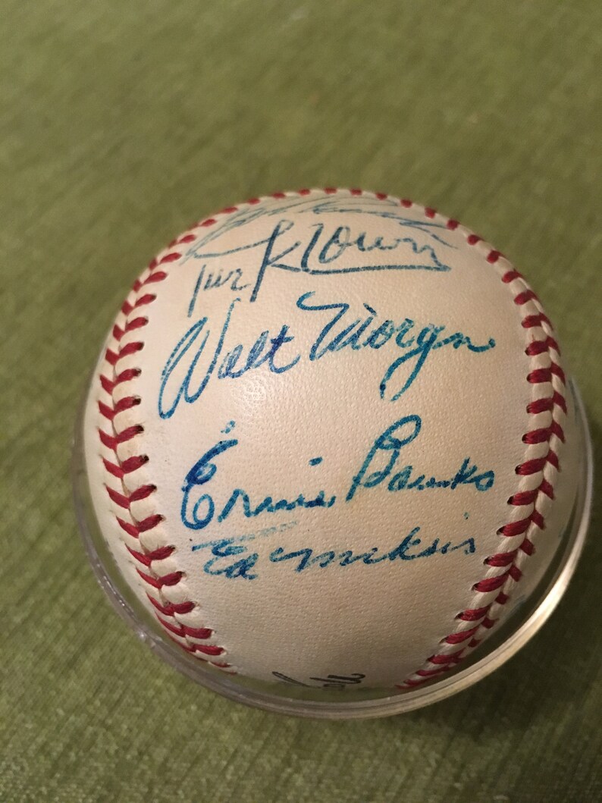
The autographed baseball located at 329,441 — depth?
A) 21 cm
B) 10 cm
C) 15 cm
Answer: C) 15 cm
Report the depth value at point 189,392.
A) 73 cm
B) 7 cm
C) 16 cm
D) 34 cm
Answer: C) 16 cm
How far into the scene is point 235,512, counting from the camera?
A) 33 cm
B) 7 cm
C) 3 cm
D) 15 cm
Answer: D) 15 cm
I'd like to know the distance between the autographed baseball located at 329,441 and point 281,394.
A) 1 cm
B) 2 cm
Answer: A) 1 cm
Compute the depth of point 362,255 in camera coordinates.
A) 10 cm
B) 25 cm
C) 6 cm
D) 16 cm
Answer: D) 16 cm
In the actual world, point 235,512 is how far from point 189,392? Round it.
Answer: 2 cm
